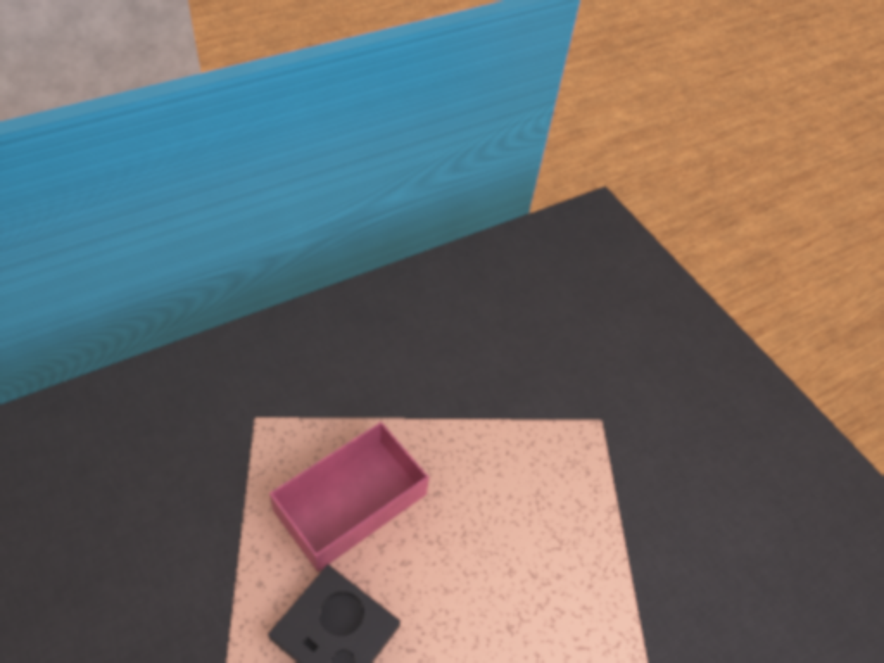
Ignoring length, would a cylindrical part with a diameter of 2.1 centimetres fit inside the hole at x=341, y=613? Yes.
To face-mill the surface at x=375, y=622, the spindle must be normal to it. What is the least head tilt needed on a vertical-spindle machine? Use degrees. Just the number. 0
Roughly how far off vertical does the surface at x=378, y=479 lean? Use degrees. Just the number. 90
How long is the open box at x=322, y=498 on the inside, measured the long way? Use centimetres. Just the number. 12.4
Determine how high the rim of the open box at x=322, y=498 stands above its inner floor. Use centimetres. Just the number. 3.6
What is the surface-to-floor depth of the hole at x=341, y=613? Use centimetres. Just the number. 1.1
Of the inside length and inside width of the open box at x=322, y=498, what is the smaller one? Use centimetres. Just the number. 7.2
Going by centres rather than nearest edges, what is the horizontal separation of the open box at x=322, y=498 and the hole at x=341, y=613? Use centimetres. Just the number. 11.2
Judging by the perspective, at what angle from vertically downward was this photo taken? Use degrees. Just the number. 38
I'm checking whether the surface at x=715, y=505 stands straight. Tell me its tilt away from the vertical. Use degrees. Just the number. 90
